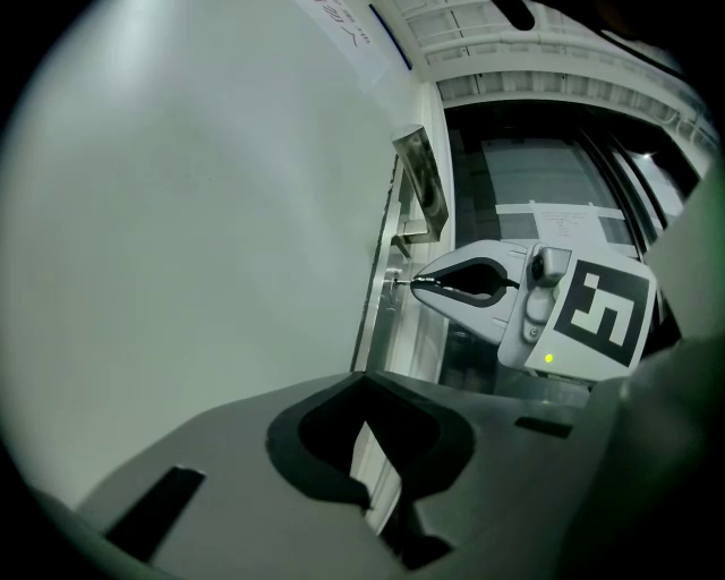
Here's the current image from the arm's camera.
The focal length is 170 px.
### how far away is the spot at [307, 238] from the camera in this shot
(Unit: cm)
It's about 11.2 centimeters away.

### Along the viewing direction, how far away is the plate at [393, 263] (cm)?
Maybe 19.6 centimeters.

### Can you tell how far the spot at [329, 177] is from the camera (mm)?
123 millimeters from the camera.

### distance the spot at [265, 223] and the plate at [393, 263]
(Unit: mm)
roughly 142 millimeters

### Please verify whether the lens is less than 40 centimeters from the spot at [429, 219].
Yep

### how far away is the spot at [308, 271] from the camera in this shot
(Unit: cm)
Around 11.5 centimeters.

